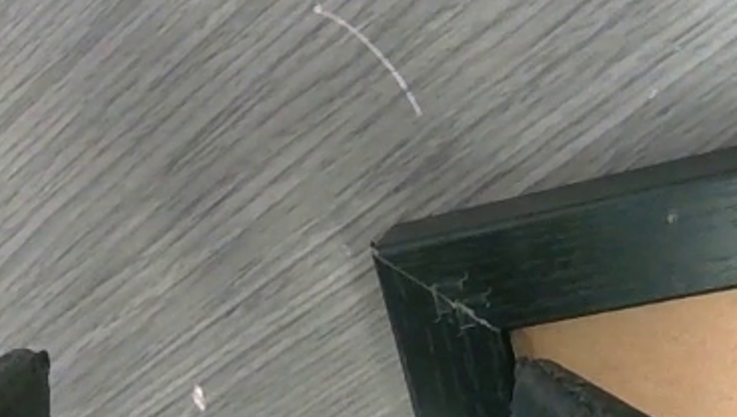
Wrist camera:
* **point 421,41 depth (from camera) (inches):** 6.5
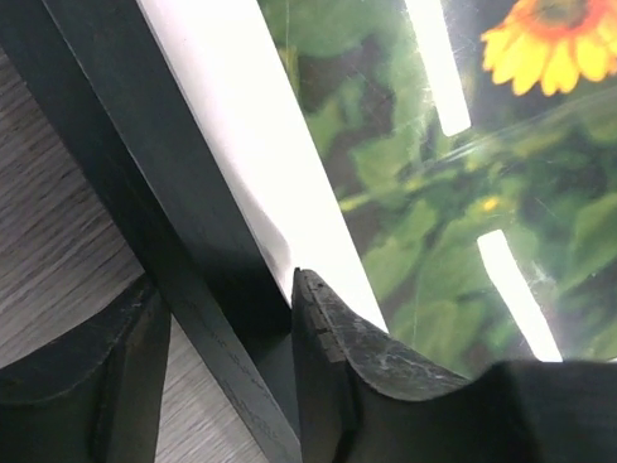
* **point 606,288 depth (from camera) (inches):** 7.7
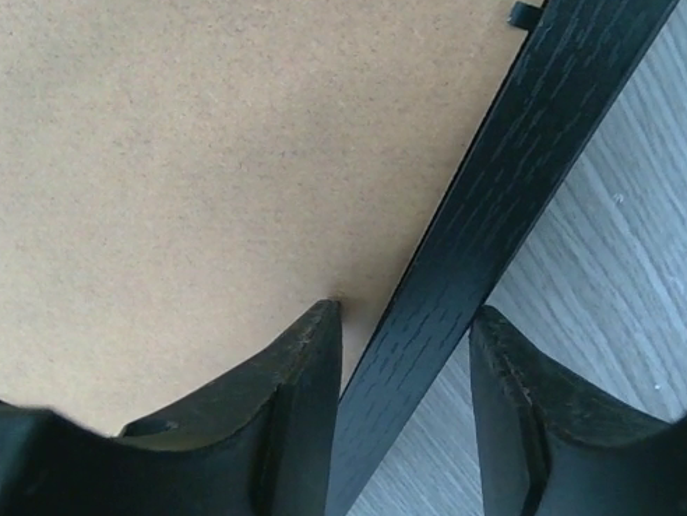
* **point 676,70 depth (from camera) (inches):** 4.5
